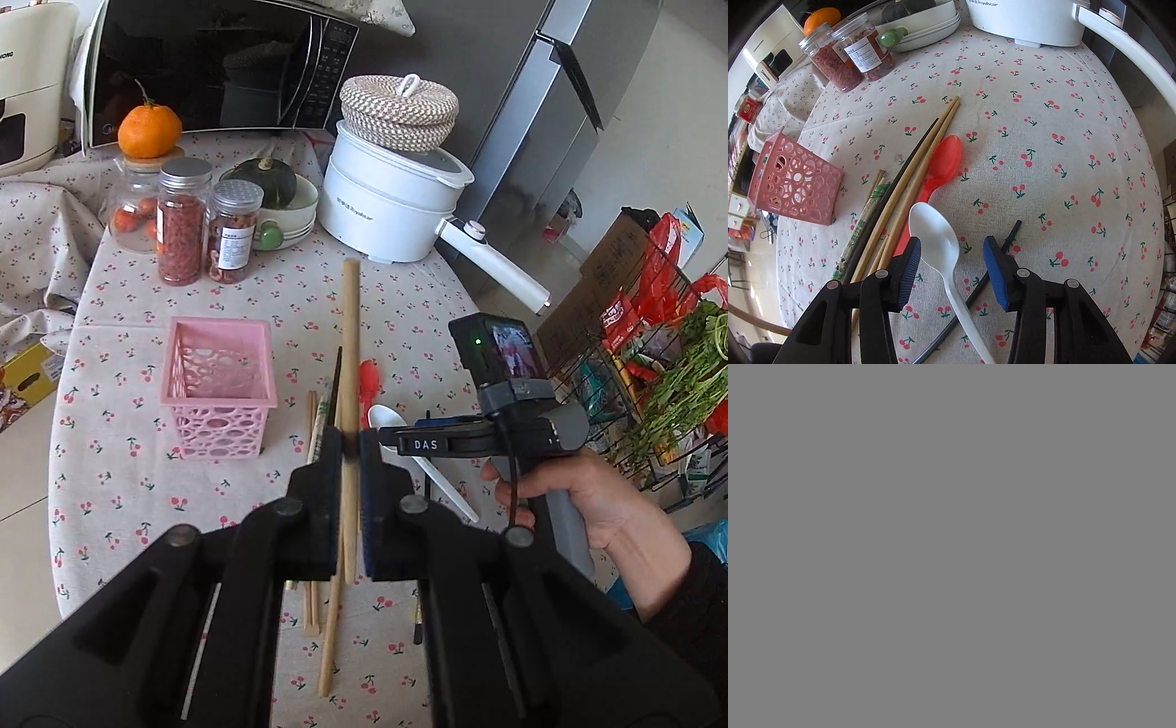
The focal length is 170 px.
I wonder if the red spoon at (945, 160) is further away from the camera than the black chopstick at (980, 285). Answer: Yes
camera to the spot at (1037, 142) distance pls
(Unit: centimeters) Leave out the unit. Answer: 13.8
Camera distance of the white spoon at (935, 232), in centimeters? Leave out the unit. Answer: 12.4
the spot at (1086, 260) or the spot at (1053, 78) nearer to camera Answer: spot at (1086, 260)
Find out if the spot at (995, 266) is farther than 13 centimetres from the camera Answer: No
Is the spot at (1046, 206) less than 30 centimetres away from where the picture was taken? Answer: Yes
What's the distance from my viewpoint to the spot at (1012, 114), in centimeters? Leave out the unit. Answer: 15.0
